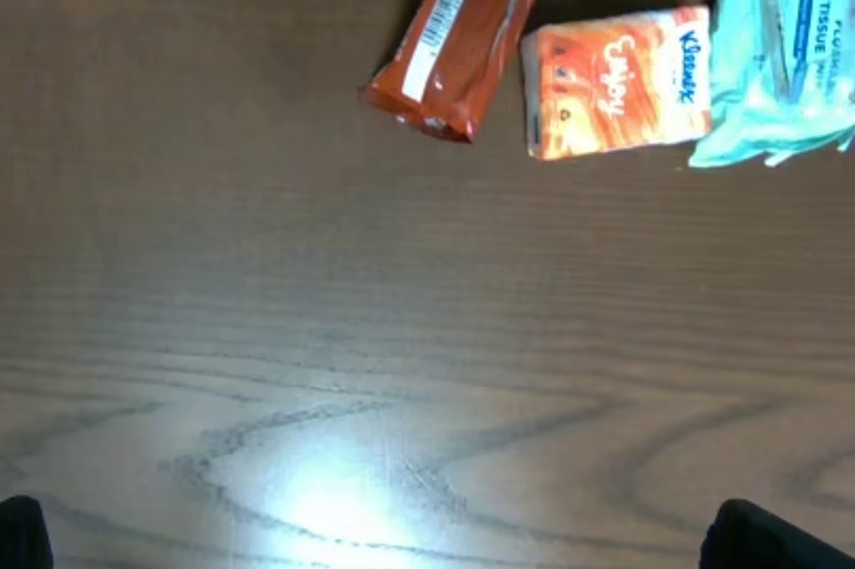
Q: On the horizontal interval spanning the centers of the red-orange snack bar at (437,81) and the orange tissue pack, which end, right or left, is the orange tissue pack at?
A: Right
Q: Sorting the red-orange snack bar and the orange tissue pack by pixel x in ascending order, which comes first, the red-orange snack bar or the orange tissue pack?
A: The red-orange snack bar
